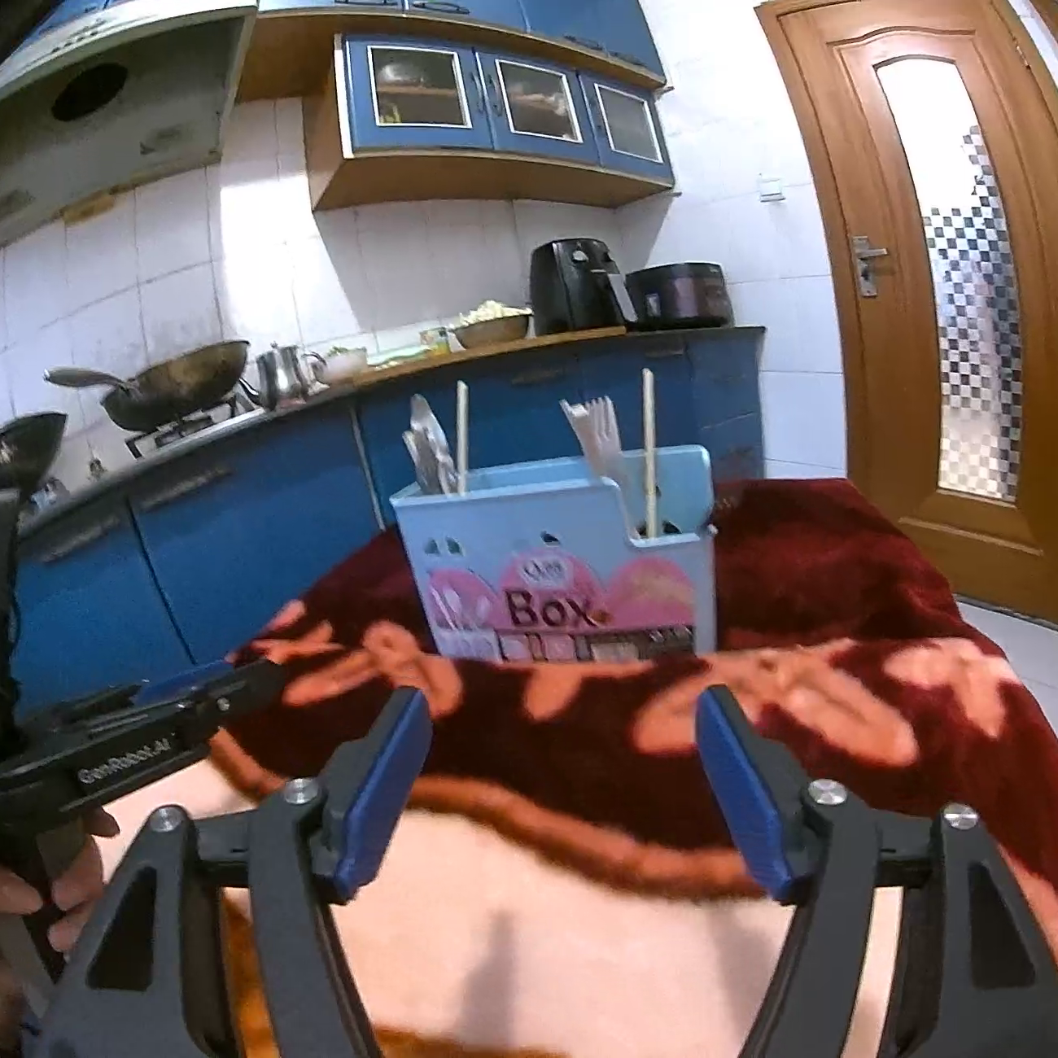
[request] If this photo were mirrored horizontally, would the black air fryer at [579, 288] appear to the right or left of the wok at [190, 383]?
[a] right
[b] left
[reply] [b]
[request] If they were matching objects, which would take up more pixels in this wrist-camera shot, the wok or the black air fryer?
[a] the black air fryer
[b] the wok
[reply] [b]
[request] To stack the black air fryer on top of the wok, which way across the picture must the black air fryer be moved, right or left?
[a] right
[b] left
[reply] [b]
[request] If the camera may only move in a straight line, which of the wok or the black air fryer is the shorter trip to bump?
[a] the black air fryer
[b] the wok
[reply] [b]
